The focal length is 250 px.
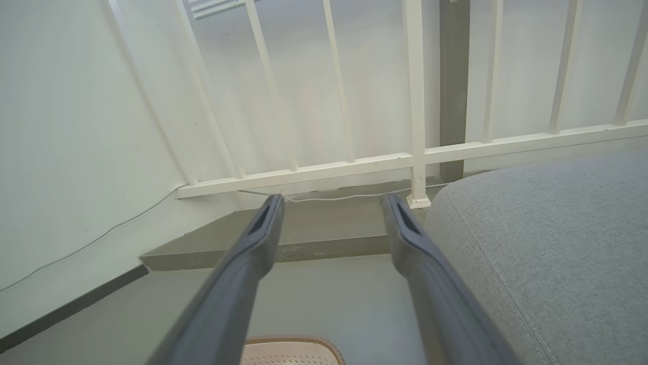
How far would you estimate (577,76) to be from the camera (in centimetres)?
63.7

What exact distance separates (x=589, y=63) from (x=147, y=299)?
1.479 metres

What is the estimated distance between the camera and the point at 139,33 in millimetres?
723

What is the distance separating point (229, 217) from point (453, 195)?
869 millimetres

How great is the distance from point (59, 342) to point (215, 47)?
3.416 ft

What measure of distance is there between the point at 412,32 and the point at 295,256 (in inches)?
28.08

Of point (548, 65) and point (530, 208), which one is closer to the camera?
point (530, 208)

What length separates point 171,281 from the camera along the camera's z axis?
2.776 feet

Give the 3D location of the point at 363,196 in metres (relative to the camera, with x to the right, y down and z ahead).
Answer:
(0.152, 0.058, 0.945)

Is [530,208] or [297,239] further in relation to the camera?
[297,239]

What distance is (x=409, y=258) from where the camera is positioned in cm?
8.0

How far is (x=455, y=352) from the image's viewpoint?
0.052m

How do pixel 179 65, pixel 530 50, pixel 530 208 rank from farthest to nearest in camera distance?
pixel 179 65 → pixel 530 50 → pixel 530 208

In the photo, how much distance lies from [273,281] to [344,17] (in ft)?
2.660

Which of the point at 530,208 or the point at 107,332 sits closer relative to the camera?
the point at 530,208

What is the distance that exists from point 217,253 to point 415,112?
2.522 ft

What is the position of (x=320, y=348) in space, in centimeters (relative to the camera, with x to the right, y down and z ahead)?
(-0.5, 28.9, 42.5)

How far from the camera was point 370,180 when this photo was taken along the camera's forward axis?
3.381 feet

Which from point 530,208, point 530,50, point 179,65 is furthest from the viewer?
point 179,65

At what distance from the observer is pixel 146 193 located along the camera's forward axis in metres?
0.849

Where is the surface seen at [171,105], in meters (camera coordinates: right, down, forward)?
(-0.510, -0.257, 0.823)

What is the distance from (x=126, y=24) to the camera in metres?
0.699

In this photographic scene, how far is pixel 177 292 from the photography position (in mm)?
796
